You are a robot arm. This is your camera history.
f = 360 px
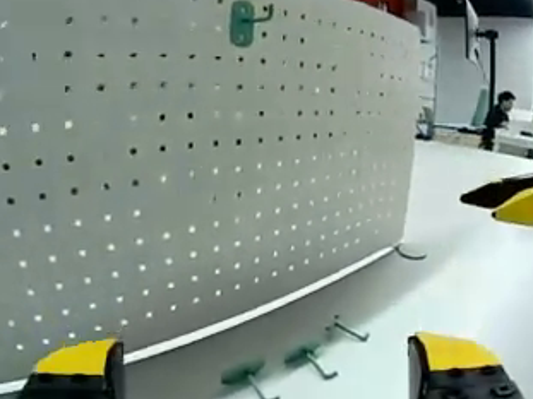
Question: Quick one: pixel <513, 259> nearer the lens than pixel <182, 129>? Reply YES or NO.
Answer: NO

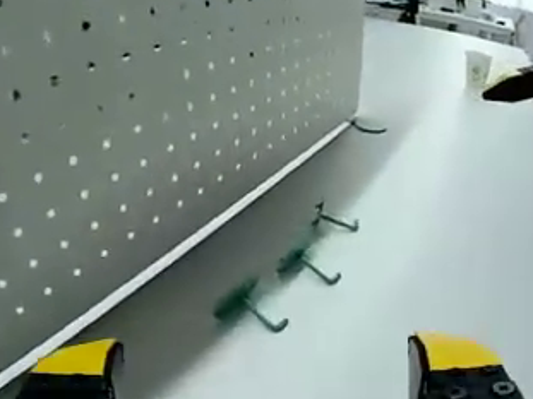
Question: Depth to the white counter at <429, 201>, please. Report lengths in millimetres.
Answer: 379 millimeters

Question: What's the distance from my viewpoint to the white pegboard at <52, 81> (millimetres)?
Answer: 170 millimeters

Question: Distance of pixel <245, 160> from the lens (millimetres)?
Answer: 354 millimeters

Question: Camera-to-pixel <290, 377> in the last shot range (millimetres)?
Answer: 219 millimeters

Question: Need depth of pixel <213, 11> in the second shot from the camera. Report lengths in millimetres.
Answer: 248 millimeters

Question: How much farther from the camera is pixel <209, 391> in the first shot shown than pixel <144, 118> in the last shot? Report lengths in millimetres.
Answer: 57 millimeters

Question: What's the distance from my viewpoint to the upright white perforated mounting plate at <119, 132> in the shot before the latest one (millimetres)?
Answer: 261 millimeters

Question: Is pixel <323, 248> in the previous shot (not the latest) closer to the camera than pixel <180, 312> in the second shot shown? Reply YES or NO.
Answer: NO

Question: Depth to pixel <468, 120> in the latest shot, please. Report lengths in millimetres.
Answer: 573 millimeters

